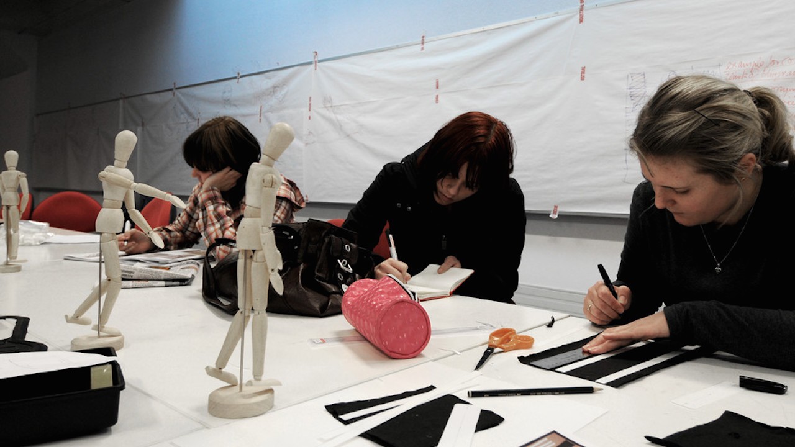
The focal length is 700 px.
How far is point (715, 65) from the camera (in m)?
1.906
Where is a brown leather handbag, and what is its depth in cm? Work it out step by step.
Pixel: (299, 273)
Opposite edges: (202, 285), (372, 259)
Apparent size = sqrt((372 - 202)**2 + (285 - 259)**2) = 172 px
Real size ~ 28.8 cm
Distance = focal length * real size / apparent size = 700 * 28.8 / 172 = 117.2 cm
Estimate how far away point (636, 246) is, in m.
1.188
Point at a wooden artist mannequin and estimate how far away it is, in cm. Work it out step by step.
Pixel: (253, 287)
Opposite edges: (236, 416), (274, 125)
Apparent size = sqrt((274 - 236)**2 + (416 - 125)**2) = 293 px
Real size ~ 29.8 cm
Distance = focal length * real size / apparent size = 700 * 29.8 / 293 = 71.2 cm
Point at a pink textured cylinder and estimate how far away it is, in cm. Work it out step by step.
Pixel: (387, 316)
Opposite edges: (349, 286), (425, 347)
Apparent size = sqrt((425 - 349)**2 + (347 - 286)**2) = 97 px
Real size ~ 12.6 cm
Distance = focal length * real size / apparent size = 700 * 12.6 / 97 = 90.9 cm
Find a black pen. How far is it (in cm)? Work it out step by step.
Pixel: (531, 391)
Opposite edges: (467, 393), (600, 388)
Apparent size = sqrt((600 - 467)**2 + (393 - 388)**2) = 133 px
Real size ~ 15.0 cm
Distance = focal length * real size / apparent size = 700 * 15.0 / 133 = 78.9 cm
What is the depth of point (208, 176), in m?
1.772
